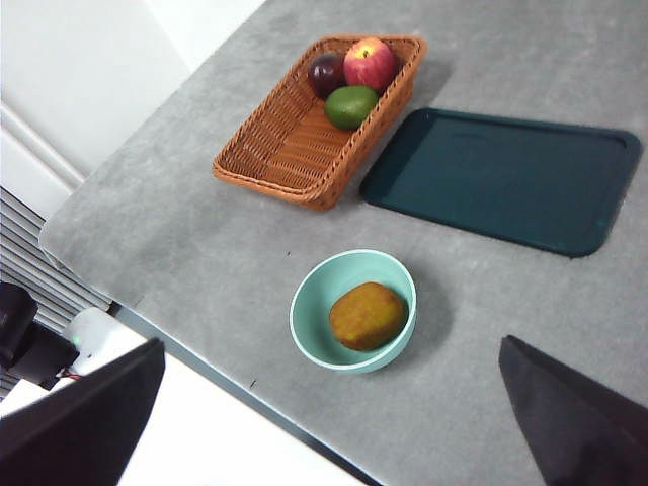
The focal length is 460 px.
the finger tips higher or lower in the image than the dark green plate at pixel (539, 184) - Lower.
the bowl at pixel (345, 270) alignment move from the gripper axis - Right: 1 inch / down: 5 inches.
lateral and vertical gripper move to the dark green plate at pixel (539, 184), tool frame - Right: 8 inches / down: 2 inches.
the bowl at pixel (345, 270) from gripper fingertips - 13 inches.
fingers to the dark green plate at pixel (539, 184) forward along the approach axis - 14 inches.
